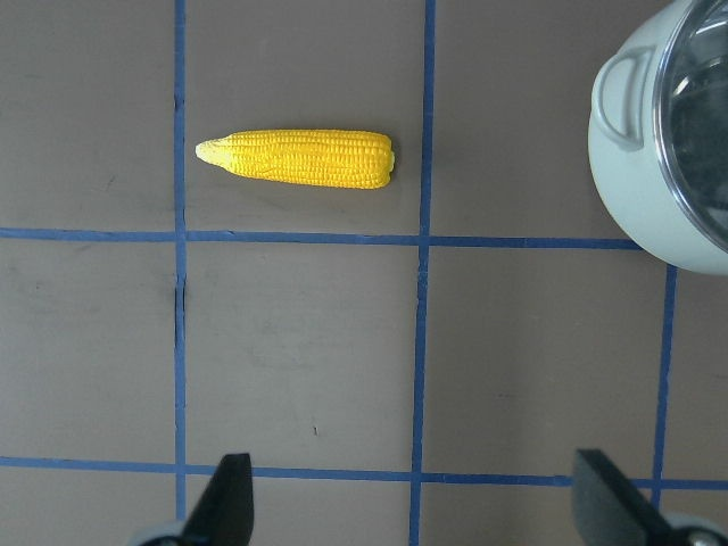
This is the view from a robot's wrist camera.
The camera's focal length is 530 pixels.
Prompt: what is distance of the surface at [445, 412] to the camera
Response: About 52.4 cm.

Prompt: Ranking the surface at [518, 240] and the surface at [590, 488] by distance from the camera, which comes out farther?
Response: The surface at [518, 240] lies farther out.

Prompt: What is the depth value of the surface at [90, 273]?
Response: It's about 52.6 cm away.

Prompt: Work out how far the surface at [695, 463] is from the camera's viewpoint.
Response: The surface at [695, 463] sits about 52.0 cm away.

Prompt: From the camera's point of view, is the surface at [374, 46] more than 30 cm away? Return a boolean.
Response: true

